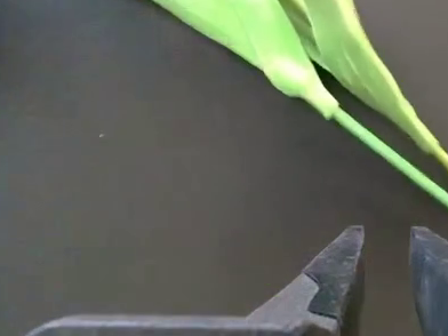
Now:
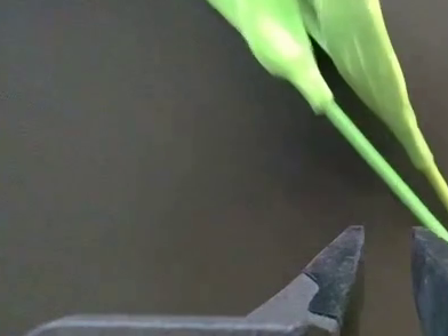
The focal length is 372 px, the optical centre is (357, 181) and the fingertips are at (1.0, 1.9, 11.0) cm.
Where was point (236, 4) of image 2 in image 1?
[254, 49]
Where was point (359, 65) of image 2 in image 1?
[354, 74]
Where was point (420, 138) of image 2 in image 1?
[421, 126]
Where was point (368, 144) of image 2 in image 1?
[377, 139]
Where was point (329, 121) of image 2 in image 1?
[340, 125]
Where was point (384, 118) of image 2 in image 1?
[386, 113]
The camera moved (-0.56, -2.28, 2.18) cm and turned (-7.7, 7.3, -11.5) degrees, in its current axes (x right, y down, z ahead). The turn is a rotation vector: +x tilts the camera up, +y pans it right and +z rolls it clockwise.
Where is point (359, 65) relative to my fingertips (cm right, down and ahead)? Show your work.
Same point in image 1: (354, 74)
Lens distortion: small
With the camera's turn undone = (354, 74) rotated by (7.7, -7.3, 11.5) degrees = (333, 14)
Disparity in y = 14 − 65 = -51 px
Pixels from centre = 14 − 181 = -167 px
Depth = (focal length × move down − pixels from centre × move ahead) / disparity = (372 × (-2.28) − (-167) × 2.18) / (-51) = (-848.16 − (-364.06)) / (-51) = -484.1 / (-51) = 9.5 cm
Right of the camera = (x − centre x) × depth / focal length = (359 − 357) × 9.5 / 372 = 0.1 cm
Down from the camera = (y − centre y) × depth / focal length = (65 − 181) × 9.5 / 372 = -3.0 cm
From the fingertips = (right, down, depth) − fingertips = (0.1, -3.0, 9.5) − (1.0, 1.9, 11.0) = (-0.9, -4.9, -1.5) cm
Is that point where the fingertips would close? no
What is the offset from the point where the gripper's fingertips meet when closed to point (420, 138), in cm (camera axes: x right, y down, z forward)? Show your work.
Same point in image 1: (421, 126)
Lens distortion: small
With the camera's turn undone = (421, 126) rotated by (7.7, -7.3, 11.5) degrees = (389, 85)
Disparity in y = 85 − 138 = -53 px
Pixels from centre = 85 − 181 = -96 px
Depth = (focal length × move down − pixels from centre × move ahead) / disparity = (372 × (-2.28) − (-96) × 2.18) / (-53) = (-848.16 − (-209.28)) / (-53) = -638.88 / (-53) = 12.1 cm
Right of the camera = (x − centre x) × depth / focal length = (420 − 357) × 12.1 / 372 = 2.0 cm
Down from the camera = (y − centre y) × depth / focal length = (138 − 181) × 12.1 / 372 = -1.4 cm
From the fingertips = (right, down, depth) − fingertips = (2.0, -1.4, 12.1) − (1.0, 1.9, 11.0) = (1.0, -3.3, 1.1) cm
Is that point where the fingertips would close? no
